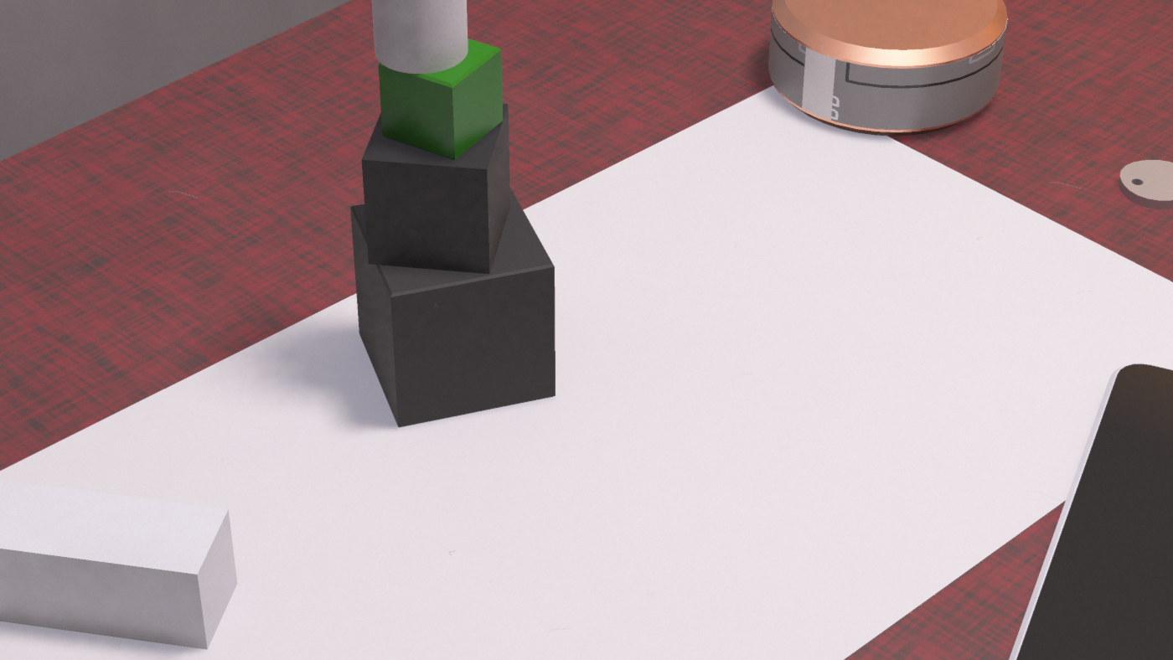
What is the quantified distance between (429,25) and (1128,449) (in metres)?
0.23

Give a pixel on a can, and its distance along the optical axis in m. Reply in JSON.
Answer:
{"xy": [887, 61], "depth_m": 0.787}

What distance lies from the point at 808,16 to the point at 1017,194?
0.325ft

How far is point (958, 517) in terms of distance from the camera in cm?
64.2

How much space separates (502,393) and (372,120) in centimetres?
17.6

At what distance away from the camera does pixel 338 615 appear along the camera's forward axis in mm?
610

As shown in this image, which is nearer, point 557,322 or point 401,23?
point 401,23

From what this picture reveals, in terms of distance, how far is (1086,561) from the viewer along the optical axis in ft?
2.02

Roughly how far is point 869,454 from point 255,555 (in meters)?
0.18

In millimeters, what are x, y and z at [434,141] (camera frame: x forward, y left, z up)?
(634, 43, 53)

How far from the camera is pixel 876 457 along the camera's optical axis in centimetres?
66.4

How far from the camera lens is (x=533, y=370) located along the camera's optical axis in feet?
2.22

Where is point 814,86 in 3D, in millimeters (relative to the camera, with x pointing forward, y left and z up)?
(804, -81, 87)

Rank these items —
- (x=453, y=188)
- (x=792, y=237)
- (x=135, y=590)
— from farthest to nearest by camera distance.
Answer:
(x=792, y=237) > (x=453, y=188) > (x=135, y=590)

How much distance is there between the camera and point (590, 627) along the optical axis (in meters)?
0.61

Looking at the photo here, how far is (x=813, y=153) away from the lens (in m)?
0.80

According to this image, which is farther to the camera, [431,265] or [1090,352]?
[1090,352]

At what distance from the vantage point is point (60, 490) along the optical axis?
0.61 m
